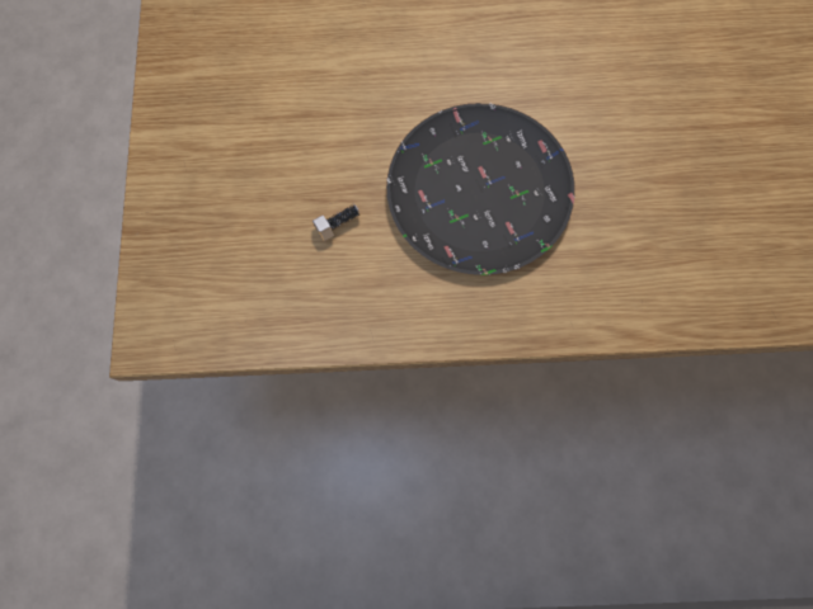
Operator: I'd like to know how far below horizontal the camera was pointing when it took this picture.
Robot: around 74°
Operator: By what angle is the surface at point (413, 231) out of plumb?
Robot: around 65°
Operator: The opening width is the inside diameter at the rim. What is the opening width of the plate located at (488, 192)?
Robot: around 20.2 centimetres
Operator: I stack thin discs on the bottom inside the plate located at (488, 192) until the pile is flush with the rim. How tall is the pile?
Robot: around 1.3 centimetres
